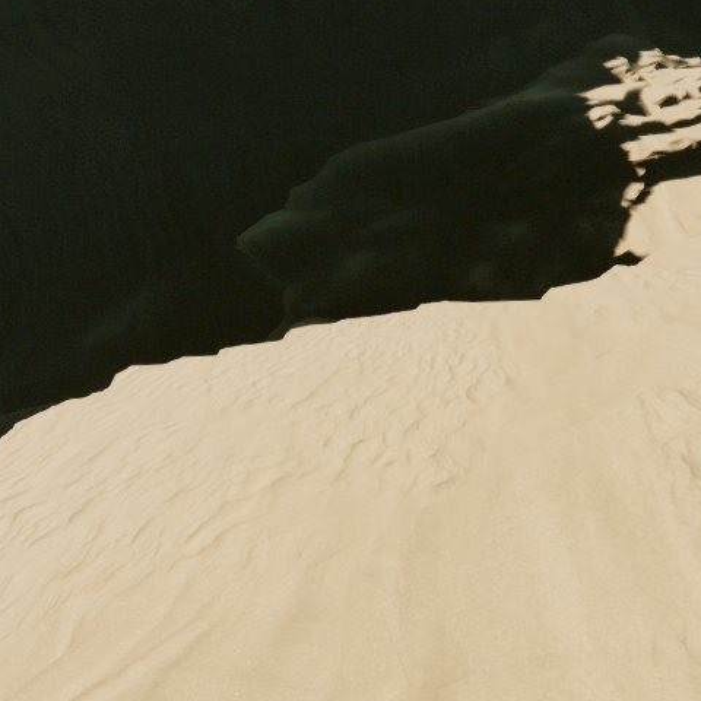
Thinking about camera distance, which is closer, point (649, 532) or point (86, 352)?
point (649, 532)

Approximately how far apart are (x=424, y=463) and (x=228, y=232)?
59.8 feet

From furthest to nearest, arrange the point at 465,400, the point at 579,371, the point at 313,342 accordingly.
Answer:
the point at 313,342
the point at 465,400
the point at 579,371

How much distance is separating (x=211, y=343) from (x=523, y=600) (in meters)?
21.3

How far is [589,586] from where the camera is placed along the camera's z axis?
8.92ft

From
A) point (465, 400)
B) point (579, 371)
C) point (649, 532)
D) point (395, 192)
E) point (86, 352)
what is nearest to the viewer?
point (649, 532)

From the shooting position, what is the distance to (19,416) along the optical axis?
1134 inches

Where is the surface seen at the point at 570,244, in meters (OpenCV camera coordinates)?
(7.36, -3.59, 15.14)

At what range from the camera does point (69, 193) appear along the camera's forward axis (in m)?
22.6

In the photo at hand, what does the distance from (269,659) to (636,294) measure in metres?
7.19

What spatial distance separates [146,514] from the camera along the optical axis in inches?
260

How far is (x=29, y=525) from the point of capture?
24.0ft

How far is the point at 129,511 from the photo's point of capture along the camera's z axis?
6764 mm

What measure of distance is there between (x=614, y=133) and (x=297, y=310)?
12.5 metres

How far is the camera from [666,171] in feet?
48.7

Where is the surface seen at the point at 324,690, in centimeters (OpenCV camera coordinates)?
(-17, 234, 353)

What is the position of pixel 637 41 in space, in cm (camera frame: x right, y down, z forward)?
(1146, -1233, 1715)

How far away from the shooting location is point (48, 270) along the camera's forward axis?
23.1 m

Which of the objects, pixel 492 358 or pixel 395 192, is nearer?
pixel 492 358

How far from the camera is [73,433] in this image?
31.7 feet

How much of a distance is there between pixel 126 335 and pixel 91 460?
576 inches

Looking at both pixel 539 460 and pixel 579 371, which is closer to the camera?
pixel 539 460

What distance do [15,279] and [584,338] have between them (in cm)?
2634
